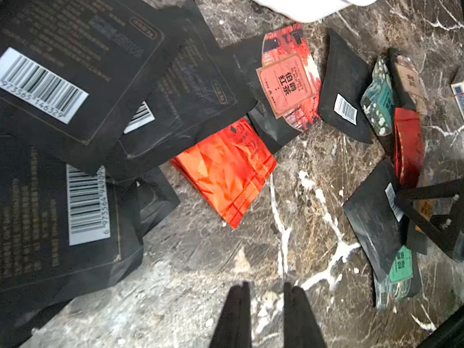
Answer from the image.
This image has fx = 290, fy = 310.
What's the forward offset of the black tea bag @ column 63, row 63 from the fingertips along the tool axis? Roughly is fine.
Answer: ~7 cm
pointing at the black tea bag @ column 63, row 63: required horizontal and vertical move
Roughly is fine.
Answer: 10 cm to the left / 5 cm up
